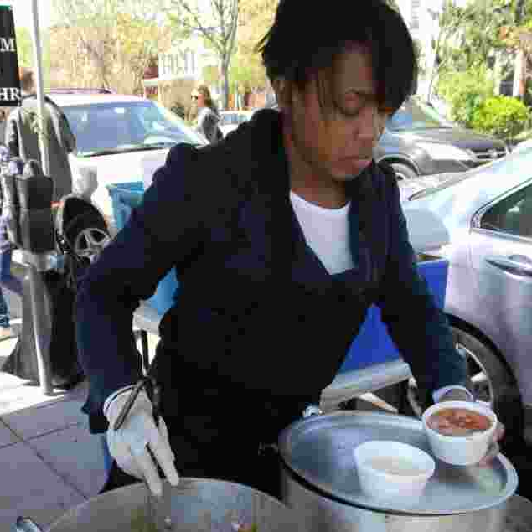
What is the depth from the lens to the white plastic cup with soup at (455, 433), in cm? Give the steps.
Edges: (423, 426), (499, 426)
Real size parallel to the image plane ≈ 13.3 cm
Apparent size = 499 - 423 = 76 px
Focal length ≈ 720 px
Distance = focal length · real size / apparent size = 720 · 13.3 / 76 = 126.0 cm
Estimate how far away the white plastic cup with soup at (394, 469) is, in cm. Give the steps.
Edges: (355, 468), (435, 468)
Real size parallel to the image plane ≈ 12.4 cm
Apparent size = 435 - 355 = 80 px
Distance = focal length · real size / apparent size = 720 · 12.4 / 80 = 111.6 cm
